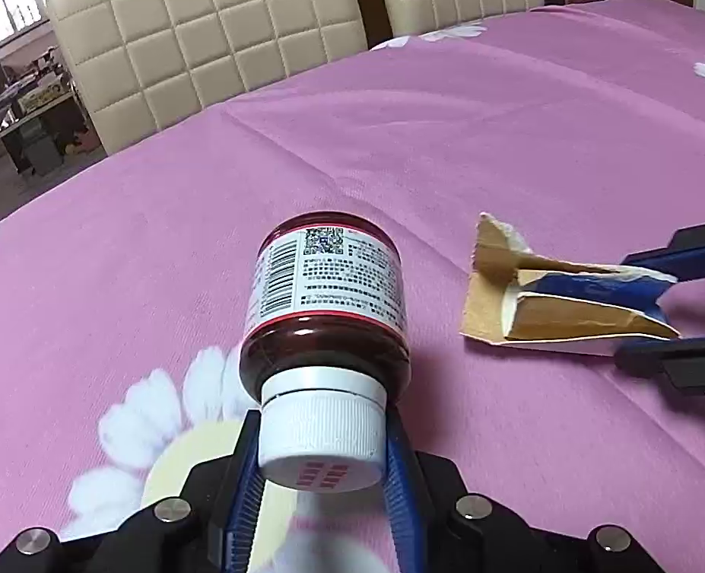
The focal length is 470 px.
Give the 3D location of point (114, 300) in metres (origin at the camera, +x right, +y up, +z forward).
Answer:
(-0.129, -0.007, 0.233)

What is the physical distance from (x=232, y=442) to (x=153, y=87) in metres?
0.511

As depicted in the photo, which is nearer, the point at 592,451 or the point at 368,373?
the point at 368,373

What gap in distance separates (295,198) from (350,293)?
17.7cm

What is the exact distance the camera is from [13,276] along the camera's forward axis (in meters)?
0.274

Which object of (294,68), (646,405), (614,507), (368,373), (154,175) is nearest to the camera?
(368,373)

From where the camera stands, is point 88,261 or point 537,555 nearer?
point 537,555

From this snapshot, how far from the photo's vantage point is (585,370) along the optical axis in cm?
16.2

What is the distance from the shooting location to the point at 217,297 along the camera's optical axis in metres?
0.221

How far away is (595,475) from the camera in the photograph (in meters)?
0.132

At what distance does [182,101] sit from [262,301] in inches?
20.97

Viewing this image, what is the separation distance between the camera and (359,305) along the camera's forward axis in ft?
0.343

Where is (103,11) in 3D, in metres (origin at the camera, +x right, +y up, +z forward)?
(-0.294, 0.338, 0.436)

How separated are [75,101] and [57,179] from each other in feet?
1.958

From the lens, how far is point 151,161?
35.4 cm

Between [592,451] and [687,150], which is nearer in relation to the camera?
[592,451]

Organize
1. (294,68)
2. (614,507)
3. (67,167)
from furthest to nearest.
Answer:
1. (67,167)
2. (294,68)
3. (614,507)

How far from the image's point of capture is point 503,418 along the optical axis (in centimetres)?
15.4

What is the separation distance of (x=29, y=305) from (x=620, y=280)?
1.028ft

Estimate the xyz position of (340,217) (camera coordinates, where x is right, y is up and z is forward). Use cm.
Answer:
(-0.3, 1.8, 12.3)

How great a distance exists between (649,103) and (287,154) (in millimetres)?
295

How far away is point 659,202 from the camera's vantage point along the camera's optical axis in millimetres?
225

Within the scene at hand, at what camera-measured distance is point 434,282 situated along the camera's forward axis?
20.7cm
